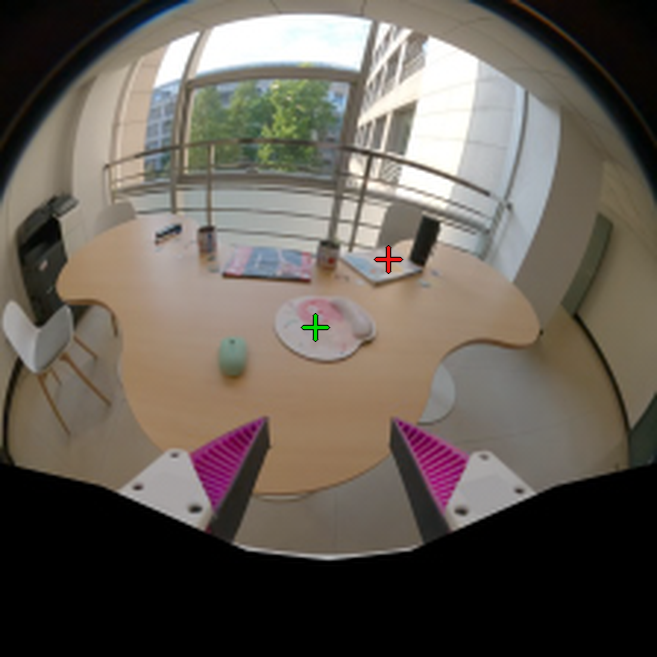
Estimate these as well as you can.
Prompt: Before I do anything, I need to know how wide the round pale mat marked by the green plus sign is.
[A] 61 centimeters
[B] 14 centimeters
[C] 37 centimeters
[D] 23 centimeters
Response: D

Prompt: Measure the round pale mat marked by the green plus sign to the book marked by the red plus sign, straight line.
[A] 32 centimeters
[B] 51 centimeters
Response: B

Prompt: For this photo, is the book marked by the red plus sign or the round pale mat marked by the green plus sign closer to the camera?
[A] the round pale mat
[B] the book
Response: A

